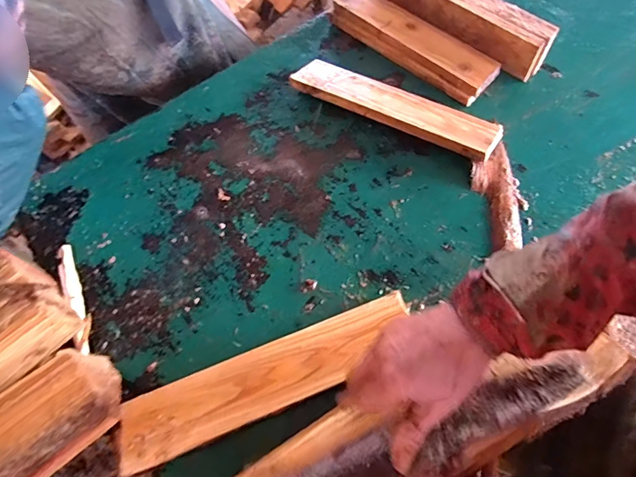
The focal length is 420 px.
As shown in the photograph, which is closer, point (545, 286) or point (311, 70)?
point (545, 286)

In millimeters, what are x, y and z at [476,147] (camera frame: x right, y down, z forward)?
(235, -135, 597)

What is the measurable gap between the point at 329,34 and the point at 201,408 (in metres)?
0.67

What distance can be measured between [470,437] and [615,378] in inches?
7.98

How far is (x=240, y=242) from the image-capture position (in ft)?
1.95

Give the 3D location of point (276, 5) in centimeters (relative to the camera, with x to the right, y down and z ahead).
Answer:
(-17.4, -100.2, 175.6)

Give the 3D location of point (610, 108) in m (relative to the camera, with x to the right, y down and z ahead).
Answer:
(0.483, -0.215, 0.646)

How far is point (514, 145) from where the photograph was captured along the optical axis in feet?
2.07

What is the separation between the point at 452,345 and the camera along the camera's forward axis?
0.32 metres

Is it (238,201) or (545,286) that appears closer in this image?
(545,286)

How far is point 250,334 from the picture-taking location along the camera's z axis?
0.54 meters

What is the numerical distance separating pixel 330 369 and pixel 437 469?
0.15m

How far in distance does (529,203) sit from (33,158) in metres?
0.66

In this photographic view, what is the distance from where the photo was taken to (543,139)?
0.63 m

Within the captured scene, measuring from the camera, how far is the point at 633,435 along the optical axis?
462mm

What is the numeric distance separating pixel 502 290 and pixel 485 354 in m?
0.05

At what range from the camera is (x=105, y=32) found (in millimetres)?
688

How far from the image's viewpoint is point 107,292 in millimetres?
581

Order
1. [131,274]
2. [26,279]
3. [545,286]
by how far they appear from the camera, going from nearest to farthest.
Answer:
[545,286] < [26,279] < [131,274]

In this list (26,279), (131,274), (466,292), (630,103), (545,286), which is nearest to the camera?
(545,286)

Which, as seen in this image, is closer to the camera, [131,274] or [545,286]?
[545,286]

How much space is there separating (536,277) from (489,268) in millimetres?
37

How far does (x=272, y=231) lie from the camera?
0.60m
